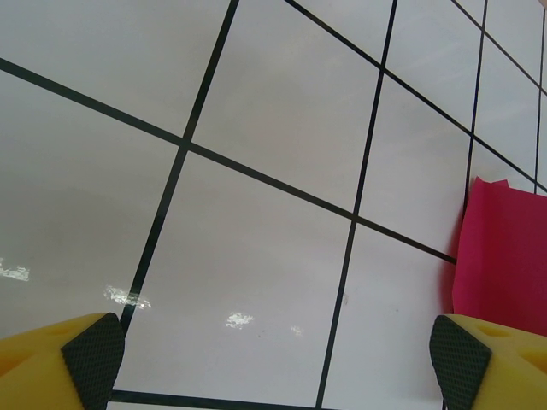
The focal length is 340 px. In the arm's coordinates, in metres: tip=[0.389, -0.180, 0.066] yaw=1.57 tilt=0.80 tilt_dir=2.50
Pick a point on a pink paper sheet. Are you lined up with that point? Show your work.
Pink paper sheet: pixel (500, 282)
Going straight down, the gripper lands at: (205, 305)
Error right in the picture: about 0.205 m
Error up in the picture: about 0.004 m
Picture right, in the arm's axes = (cos(yaw), sin(yaw)) = (cos(1.57), sin(1.57)) = (0.001, 1.000)
Picture up, in the arm's axes = (-sin(yaw), cos(yaw)) = (-1.000, 0.001)
Move = error right * picture right + error up * picture up = 0.205 * (0.001, 1.000) + 0.004 * (-1.000, 0.001) = (-0.004, 0.205) m
Target = tip + move = (0.389, -0.180) + (-0.004, 0.205) = (0.385, 0.025) m
Length of the move = sqrt((-0.004)^2 + 0.205^2) = 0.205 m
Lined up (within 0.02 m)? 0.205 >= 0.02, so no
